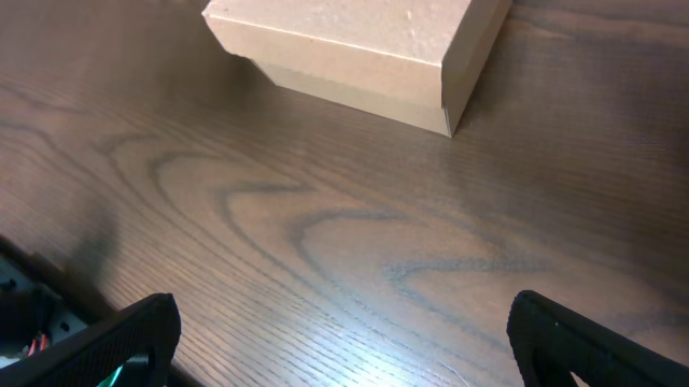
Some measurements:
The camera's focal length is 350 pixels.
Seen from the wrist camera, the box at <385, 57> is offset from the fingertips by 2.5 cm right.
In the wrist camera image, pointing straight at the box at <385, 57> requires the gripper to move up.
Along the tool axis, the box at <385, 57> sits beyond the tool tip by 14.7 cm.
